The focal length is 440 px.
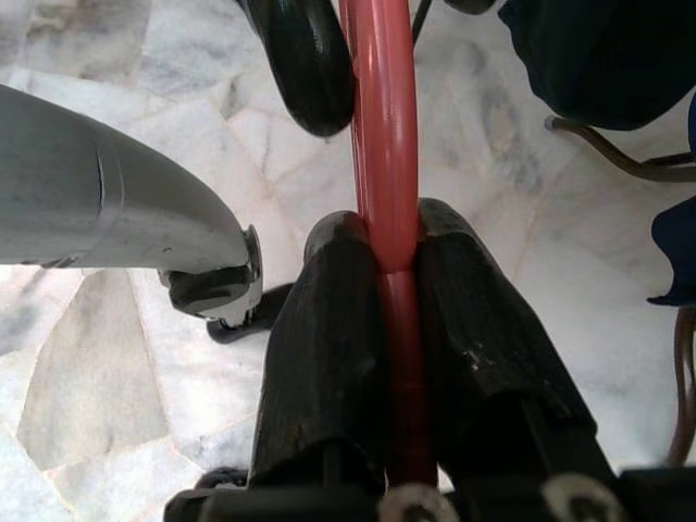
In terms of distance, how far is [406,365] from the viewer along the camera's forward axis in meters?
0.07

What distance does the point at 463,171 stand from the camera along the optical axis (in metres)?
0.88

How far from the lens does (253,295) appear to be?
1.582 feet

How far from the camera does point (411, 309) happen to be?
0.07 m

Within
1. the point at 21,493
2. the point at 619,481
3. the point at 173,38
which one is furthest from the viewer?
the point at 173,38

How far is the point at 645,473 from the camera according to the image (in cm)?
5.9

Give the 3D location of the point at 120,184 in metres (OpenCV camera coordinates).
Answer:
(-0.130, -0.040, 0.246)

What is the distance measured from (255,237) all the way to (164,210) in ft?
0.47

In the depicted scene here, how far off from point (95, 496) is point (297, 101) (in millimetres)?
786

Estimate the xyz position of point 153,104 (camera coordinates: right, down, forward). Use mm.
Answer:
(-390, -299, 869)

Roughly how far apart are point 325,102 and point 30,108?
20.6cm

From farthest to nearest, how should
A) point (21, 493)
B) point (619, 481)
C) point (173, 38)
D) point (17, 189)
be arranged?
point (173, 38)
point (21, 493)
point (17, 189)
point (619, 481)

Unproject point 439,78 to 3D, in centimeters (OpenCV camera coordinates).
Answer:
(20.5, -40.0, 99.4)

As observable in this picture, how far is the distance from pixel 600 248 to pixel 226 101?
76.4 centimetres

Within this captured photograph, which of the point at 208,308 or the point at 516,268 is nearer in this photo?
the point at 208,308

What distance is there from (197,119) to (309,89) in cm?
84.7

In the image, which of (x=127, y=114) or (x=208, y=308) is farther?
(x=127, y=114)

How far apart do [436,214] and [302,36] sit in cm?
4.1

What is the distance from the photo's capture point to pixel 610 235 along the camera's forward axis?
81.7 cm

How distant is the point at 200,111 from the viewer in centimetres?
85.1

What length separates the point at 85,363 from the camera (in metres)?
0.72

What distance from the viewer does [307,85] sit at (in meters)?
0.08

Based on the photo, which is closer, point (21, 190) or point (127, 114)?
point (21, 190)
